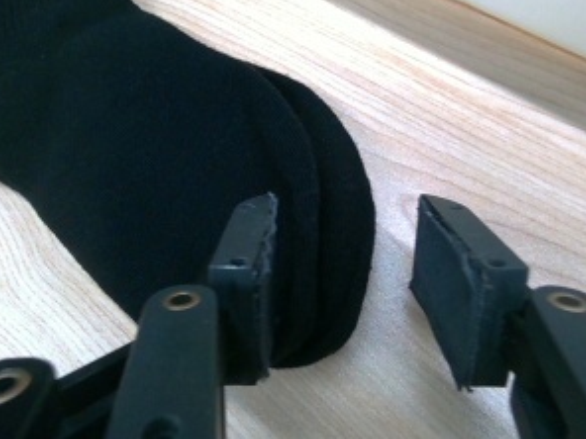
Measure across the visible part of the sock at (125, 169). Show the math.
Actual size ≈ 8.2 cm
Endpoints: (74, 255), (201, 43)
Apparent size = √((201 - 74)² + (255 - 43)²) = 247 px
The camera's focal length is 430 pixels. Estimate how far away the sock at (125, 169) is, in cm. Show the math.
Distance = focal length · actual size / apparent size = 430 · 8.2 / 247 = 14.3 cm
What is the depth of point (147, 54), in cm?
15.6
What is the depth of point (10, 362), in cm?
5.9
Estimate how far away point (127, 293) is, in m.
0.108
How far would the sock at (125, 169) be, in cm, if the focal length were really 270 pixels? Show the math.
Distance = focal length · actual size / apparent size = 270 · 8.2 / 247 = 9.0 cm
